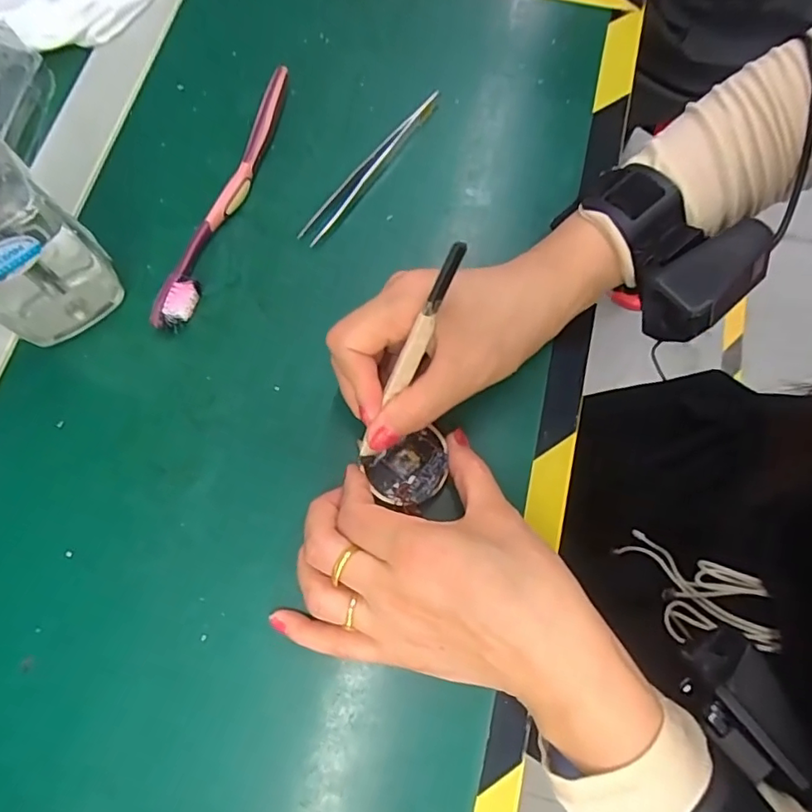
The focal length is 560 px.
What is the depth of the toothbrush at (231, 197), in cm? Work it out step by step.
Edge pixels: (288, 75), (163, 328)
Actual size parallel to the image plane ≈ 16.3 cm
Size in pixels = sqrt((288 - 163)^2 + (328 - 75)^2) = 282 px
Distance = focal length * actual size / size in pixels = 560 * 16.3 / 282 = 32.4 cm
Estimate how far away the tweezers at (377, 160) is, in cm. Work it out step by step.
Edge pixels: (438, 91), (309, 242)
Actual size parallel to the image plane ≈ 11.7 cm
Size in pixels = sqrt((438 - 309)^2 + (242 - 91)^2) = 199 px
Distance = focal length * actual size / size in pixels = 560 * 11.7 / 199 = 32.9 cm
